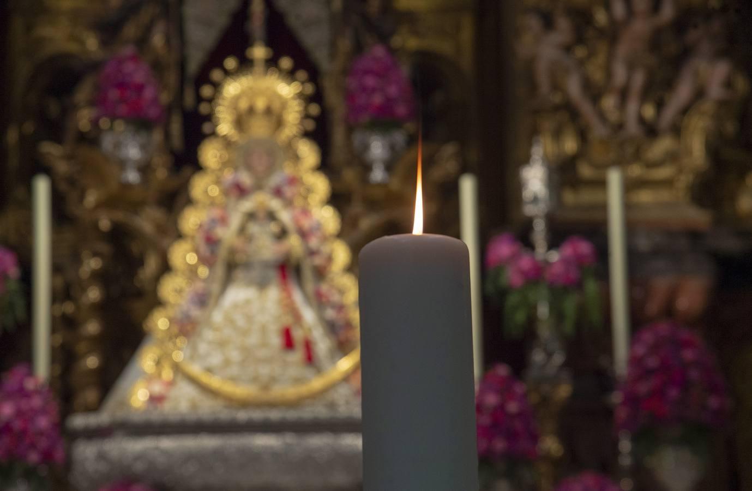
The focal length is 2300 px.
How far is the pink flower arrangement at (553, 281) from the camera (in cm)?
628.6
